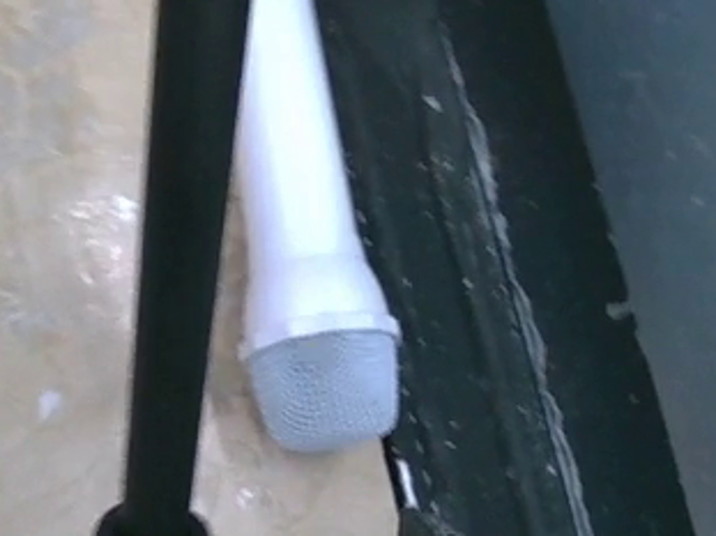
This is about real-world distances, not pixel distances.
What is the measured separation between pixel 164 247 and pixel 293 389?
166 millimetres

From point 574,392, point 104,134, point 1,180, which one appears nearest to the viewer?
point 1,180

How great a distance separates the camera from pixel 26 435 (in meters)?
0.285

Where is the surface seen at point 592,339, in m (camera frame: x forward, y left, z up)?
(0.379, -0.085, -0.027)

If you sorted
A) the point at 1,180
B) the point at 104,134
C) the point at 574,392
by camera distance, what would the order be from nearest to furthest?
the point at 1,180, the point at 104,134, the point at 574,392

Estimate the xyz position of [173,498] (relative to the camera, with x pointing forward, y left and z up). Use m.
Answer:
(0.144, 0.028, -0.034)

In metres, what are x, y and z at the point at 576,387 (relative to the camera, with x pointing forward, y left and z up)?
(0.370, -0.078, -0.044)

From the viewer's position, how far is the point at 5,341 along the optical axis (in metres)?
0.291

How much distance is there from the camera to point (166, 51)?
121 millimetres

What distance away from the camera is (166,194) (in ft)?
0.416

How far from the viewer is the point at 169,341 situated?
13.4cm

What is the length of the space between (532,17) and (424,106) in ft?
0.220

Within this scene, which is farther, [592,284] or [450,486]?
[592,284]

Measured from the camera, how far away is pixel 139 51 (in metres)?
0.342

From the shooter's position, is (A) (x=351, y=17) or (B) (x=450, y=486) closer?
(B) (x=450, y=486)

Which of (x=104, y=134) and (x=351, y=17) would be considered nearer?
(x=104, y=134)

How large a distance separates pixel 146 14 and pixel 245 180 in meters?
0.076

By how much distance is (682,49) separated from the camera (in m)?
0.445

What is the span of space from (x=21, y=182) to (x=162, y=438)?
19.4 centimetres

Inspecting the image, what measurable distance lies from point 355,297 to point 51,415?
9.9 cm

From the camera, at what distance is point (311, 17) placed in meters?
0.343

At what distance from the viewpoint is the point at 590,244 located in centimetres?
39.3

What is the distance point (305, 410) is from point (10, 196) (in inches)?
4.55
